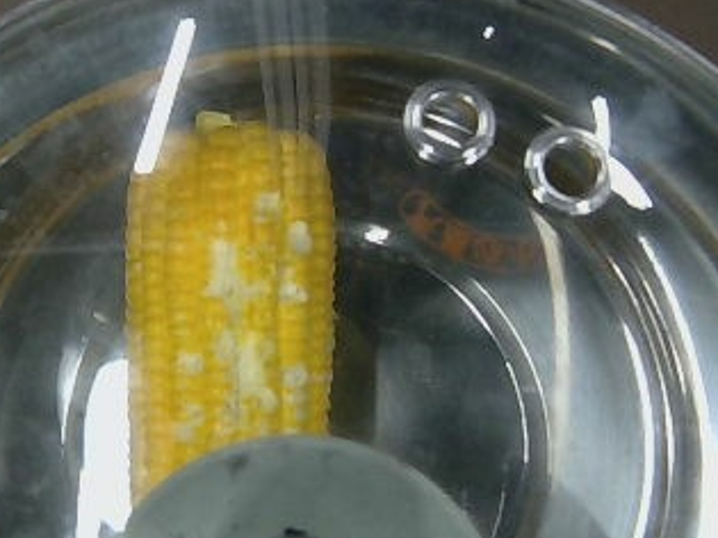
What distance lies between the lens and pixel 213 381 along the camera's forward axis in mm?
243

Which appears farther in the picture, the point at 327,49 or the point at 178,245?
the point at 178,245

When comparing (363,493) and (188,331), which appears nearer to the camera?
(363,493)

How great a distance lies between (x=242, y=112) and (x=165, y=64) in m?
0.03

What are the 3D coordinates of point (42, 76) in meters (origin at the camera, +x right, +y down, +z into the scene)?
(-0.063, -0.038, 0.205)

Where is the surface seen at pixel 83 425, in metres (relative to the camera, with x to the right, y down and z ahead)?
(-0.077, 0.044, 0.291)

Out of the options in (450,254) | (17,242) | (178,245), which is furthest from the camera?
(450,254)

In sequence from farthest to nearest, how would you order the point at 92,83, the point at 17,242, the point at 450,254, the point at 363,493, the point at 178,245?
the point at 450,254, the point at 17,242, the point at 178,245, the point at 92,83, the point at 363,493

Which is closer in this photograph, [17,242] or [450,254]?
[17,242]

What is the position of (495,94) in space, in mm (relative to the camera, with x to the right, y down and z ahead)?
(27, -35, 219)

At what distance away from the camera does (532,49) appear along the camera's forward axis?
8.24 inches

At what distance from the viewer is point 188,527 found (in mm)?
170

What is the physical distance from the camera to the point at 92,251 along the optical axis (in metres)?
0.29

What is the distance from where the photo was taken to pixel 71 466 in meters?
0.29

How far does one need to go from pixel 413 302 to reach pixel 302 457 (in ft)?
0.43

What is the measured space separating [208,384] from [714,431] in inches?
4.74

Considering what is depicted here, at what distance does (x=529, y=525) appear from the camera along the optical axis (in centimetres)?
30.4

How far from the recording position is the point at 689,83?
20.5cm

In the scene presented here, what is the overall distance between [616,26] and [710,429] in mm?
109

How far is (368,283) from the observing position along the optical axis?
0.981ft

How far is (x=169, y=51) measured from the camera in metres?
0.21

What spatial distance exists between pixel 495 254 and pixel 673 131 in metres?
0.09

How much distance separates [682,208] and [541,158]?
0.104ft
